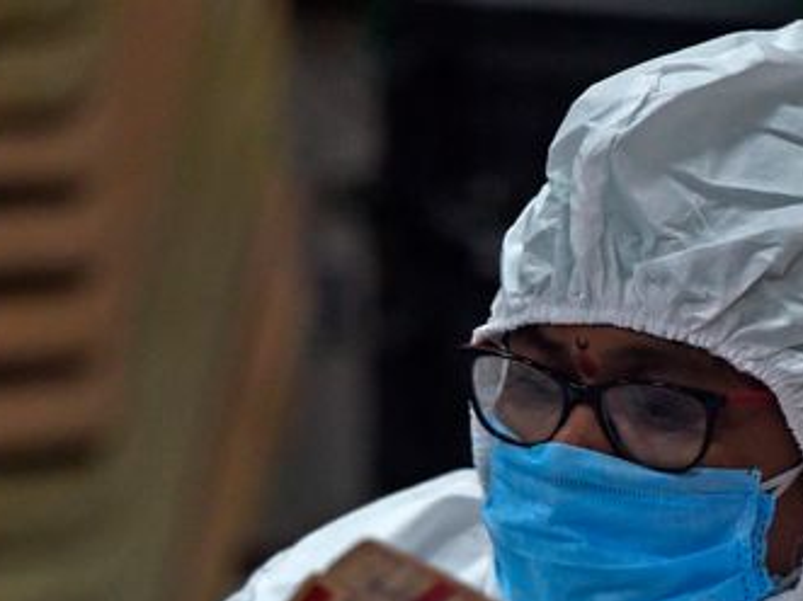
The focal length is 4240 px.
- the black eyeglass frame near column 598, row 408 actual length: 0.13 m
